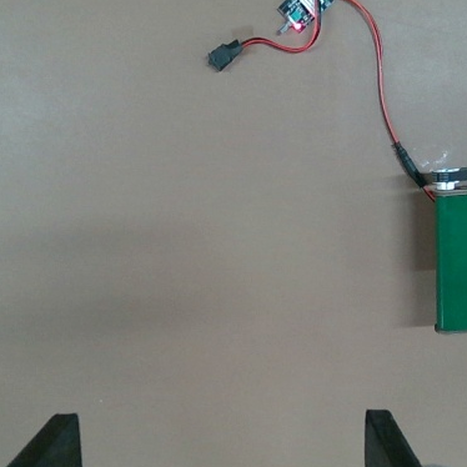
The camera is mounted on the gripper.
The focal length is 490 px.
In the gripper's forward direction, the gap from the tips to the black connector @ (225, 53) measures 38 centimetres.
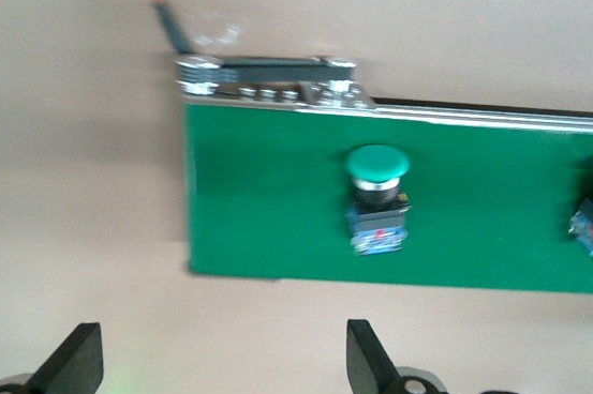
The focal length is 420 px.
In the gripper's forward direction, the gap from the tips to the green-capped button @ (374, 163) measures 13 centimetres.
